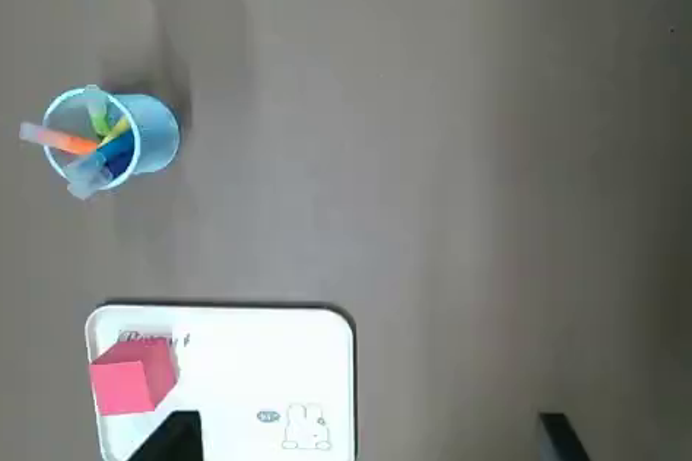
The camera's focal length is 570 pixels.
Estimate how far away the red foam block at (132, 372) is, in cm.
62.7
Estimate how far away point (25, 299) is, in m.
0.641
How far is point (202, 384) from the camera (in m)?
0.663
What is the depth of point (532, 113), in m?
0.580
